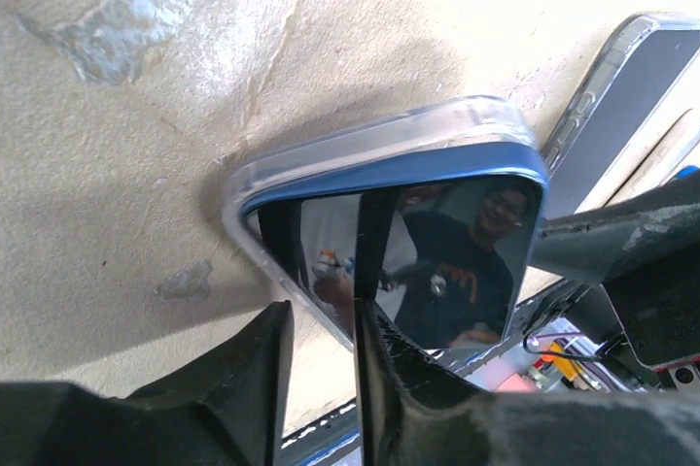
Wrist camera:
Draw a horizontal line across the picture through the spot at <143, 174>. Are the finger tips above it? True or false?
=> False.
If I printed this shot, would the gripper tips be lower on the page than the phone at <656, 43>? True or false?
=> True.
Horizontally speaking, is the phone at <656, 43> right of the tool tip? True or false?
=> true
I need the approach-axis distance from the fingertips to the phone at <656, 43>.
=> Looks like 94 mm.
